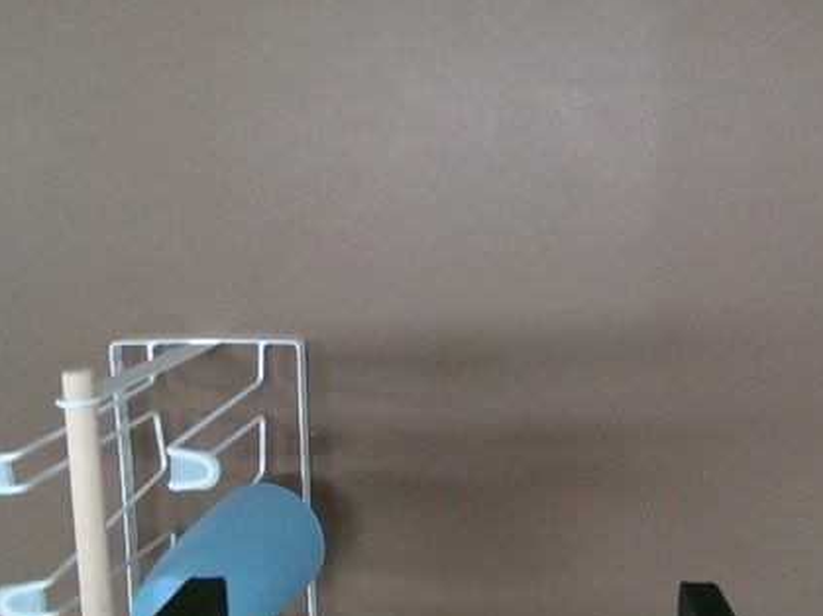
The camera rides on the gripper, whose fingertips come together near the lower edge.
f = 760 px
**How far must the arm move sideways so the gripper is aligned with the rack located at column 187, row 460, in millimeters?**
151 mm left.

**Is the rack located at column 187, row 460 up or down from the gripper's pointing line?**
Down.

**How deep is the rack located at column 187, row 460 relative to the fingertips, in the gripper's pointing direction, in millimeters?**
Approx. 217 mm.

